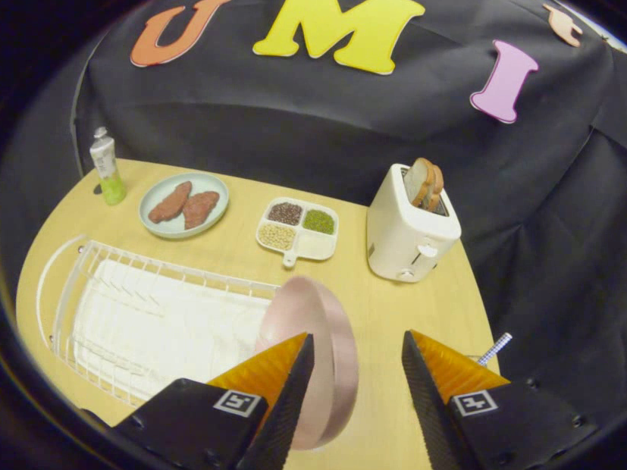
Find the distance between the spot at pixel 289,263 and the camera.
43.2cm
Camera-to-spot at pixel 306,195 range?
62.3cm
What depth does the camera see the spot at pixel 463,238 at?
75.1cm
Figure out whether the spot at pixel 502,87 or the spot at pixel 509,218 is nearer the camera.
the spot at pixel 502,87
What's the distance to the spot at pixel 169,239 from the camera position?
42.7cm
how far away is the spot at pixel 250,86 from the camera in this shot
45.8cm
What's the as-the-crow-flies distance from the spot at pixel 289,263 to the spot at pixel 250,86?
47.4cm
